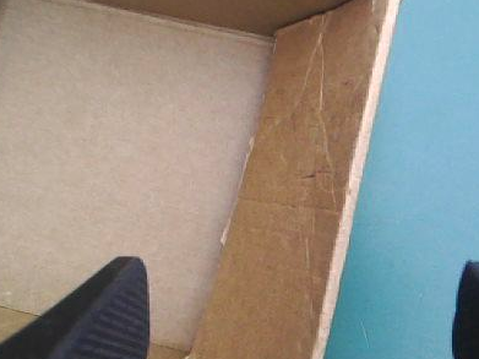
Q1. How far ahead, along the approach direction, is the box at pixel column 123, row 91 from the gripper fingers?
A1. 223 mm

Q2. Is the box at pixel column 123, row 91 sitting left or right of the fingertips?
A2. left

